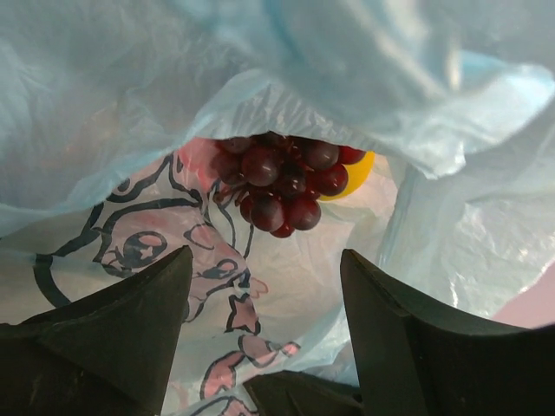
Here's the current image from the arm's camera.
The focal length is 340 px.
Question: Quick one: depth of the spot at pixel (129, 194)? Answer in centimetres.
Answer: 14.9 cm.

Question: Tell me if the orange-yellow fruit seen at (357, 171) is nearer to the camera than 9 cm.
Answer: nope

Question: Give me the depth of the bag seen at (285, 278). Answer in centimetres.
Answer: Its depth is about 28.6 cm.

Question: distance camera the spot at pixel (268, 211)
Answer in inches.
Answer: Maybe 7.3 in.

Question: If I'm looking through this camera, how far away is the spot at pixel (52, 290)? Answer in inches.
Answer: 5.5 in, roughly.

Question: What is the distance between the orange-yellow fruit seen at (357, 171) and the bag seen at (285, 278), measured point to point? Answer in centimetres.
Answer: That's roughly 11.9 cm.

